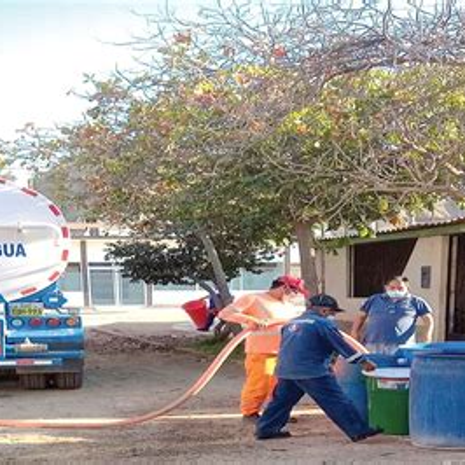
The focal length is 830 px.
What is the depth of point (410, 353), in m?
6.725
